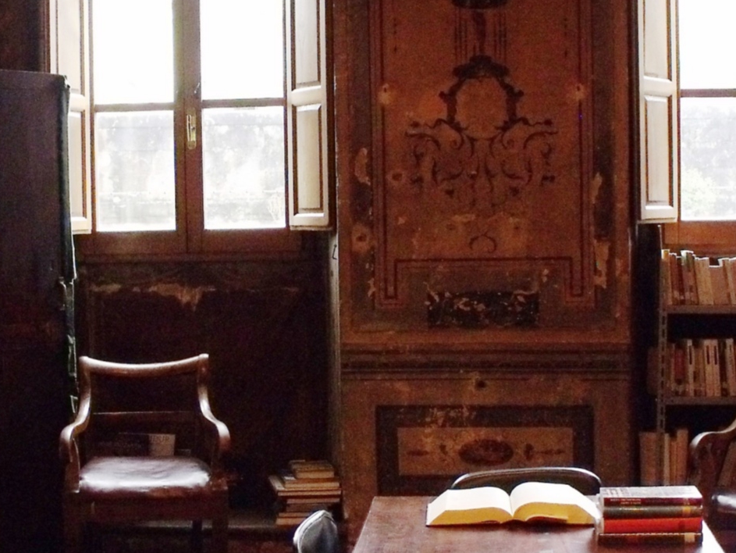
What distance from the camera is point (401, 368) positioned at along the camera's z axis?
545 cm

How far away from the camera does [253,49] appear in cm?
592

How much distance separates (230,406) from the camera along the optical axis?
6.01 metres

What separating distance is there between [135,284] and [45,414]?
783 millimetres

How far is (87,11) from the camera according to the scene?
5976 millimetres

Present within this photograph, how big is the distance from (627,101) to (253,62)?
1781 millimetres

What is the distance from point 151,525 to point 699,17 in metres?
3.40

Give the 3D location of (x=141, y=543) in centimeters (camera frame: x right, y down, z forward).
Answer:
(-104, 123, 584)

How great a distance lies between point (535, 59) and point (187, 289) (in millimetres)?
1964

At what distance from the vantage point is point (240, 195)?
5952 millimetres

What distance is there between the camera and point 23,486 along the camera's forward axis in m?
5.45

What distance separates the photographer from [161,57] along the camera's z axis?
5.98 meters

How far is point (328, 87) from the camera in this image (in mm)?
5518

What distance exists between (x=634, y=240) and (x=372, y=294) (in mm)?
1179

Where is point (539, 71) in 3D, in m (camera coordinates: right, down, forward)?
(0.74, -0.88, 5.32)

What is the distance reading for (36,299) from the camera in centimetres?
548

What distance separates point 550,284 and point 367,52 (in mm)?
1282

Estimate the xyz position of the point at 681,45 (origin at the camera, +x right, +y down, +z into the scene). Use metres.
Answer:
(1.43, -1.05, 5.59)
